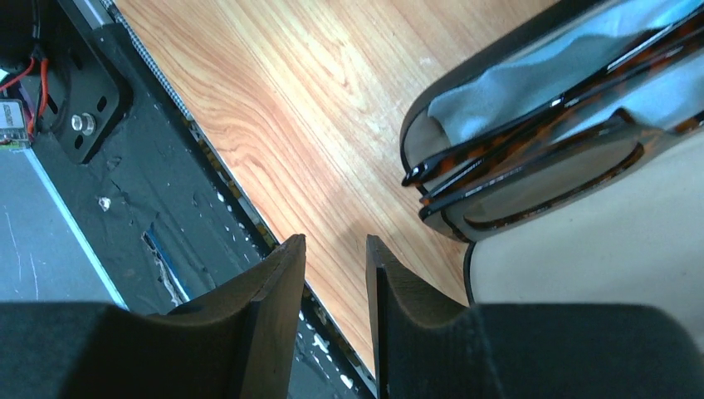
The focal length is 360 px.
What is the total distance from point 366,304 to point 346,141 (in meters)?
0.079

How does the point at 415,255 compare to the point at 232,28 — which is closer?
the point at 415,255

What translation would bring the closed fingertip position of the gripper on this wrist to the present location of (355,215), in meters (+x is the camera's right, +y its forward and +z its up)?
(0.009, 0.022, 0.011)

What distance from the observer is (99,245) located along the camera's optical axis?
0.247 metres

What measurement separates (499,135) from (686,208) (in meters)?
0.062

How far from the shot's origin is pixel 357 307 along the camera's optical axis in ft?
0.579

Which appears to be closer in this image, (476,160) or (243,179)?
(476,160)

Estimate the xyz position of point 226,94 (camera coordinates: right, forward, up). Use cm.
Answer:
(-6.6, 19.2, 5.6)

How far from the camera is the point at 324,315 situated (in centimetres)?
18.8

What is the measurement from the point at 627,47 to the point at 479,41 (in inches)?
2.11

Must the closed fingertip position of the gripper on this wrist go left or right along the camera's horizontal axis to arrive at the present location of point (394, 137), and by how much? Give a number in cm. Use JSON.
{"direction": "right", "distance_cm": 2.6}

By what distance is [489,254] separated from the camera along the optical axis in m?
0.141

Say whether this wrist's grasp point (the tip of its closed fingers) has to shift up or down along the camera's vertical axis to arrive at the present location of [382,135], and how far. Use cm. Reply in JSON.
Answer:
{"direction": "up", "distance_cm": 4.7}

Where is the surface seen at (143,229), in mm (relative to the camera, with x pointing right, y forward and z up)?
(-132, 227, -21)

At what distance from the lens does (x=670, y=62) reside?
95 millimetres

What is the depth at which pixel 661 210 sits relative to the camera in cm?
11.2

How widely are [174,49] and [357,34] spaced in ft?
0.372

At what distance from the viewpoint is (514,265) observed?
13.6cm

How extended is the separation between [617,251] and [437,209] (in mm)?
63

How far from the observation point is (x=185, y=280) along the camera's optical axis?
0.218 metres

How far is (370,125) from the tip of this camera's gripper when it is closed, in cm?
5.6

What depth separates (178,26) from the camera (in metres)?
0.200

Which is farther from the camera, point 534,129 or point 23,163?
point 23,163

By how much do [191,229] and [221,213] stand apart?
0.026 meters

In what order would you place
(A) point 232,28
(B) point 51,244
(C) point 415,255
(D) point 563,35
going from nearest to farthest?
(D) point 563,35 < (C) point 415,255 < (A) point 232,28 < (B) point 51,244

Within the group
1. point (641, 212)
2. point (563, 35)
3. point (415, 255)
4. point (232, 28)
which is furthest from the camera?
point (232, 28)

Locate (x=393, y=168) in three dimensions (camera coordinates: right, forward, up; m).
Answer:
(0.020, 0.160, 0.013)
